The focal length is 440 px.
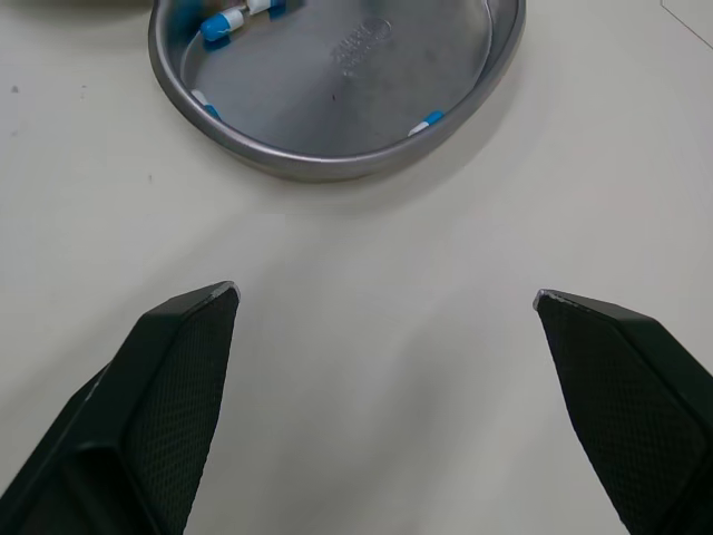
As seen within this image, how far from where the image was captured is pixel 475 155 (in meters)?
0.183

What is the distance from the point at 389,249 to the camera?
0.162 m

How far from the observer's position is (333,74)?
0.605ft

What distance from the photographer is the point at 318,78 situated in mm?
182

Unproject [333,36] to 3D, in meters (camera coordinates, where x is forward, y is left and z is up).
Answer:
(0.190, 0.009, 0.104)

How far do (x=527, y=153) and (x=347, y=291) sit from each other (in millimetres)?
104

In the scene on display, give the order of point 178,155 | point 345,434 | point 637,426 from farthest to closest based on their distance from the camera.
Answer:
point 178,155 → point 345,434 → point 637,426

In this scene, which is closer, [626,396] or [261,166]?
[626,396]

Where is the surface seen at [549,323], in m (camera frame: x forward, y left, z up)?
(0.097, -0.044, -0.012)

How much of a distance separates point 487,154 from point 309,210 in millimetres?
82

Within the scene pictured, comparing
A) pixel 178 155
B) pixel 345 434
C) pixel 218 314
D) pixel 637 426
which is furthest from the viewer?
pixel 178 155

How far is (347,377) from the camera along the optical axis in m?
0.143

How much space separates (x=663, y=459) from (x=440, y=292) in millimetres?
100

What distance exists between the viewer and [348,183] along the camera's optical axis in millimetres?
168

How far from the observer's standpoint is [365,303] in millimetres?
154

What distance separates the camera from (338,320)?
0.490ft

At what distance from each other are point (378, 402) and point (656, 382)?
93 millimetres

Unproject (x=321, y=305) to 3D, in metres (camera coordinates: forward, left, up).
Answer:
(0.150, 0.012, -0.012)

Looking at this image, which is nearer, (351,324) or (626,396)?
(626,396)

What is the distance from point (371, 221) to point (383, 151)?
27mm

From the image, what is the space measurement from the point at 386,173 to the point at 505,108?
7.0 cm

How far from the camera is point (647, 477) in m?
0.064

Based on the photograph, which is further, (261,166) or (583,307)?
(261,166)
